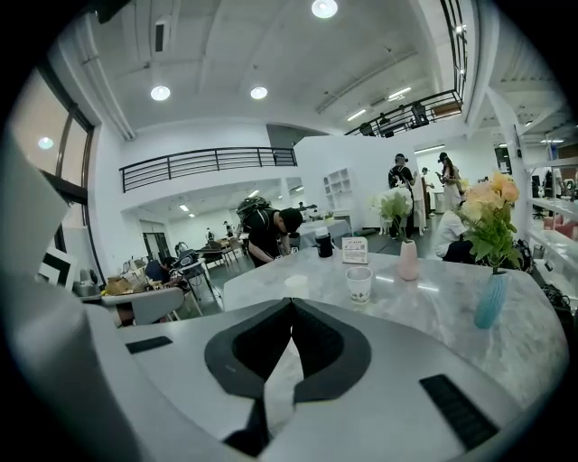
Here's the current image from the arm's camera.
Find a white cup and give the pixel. (297,286)
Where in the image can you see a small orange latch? There isn't a small orange latch in this view.
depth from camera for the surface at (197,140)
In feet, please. around 10.9 feet
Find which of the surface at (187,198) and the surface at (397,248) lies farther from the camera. the surface at (187,198)
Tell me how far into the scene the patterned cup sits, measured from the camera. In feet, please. around 1.0 feet
